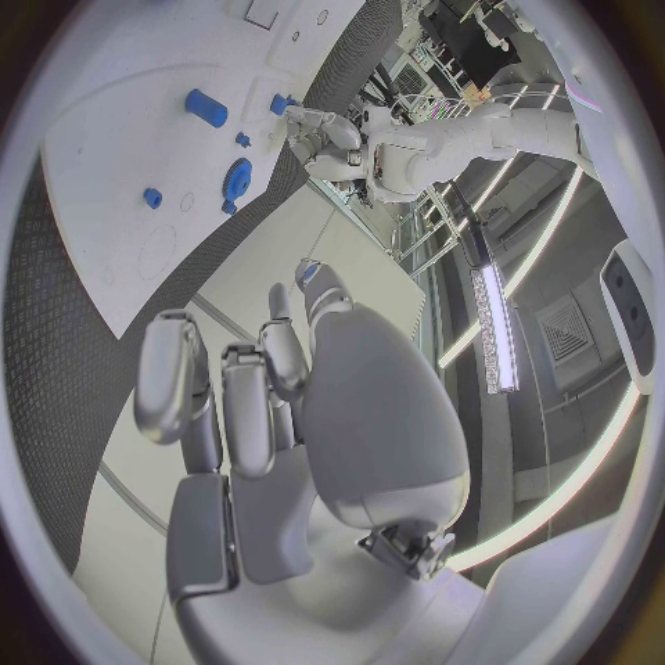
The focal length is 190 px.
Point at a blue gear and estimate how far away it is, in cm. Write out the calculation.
Location: (238, 178)
Edge pixels: (230, 203), (245, 158)
Size in pixels = sqrt((245 - 230)**2 + (203 - 158)**2) = 47 px
True size ~ 6.4 cm
Distance = focal length * true size / size in pixels = 190 * 6.4 / 47 = 25.9 cm
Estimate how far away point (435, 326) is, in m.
2.088
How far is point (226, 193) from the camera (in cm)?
24.1
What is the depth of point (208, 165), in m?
0.173
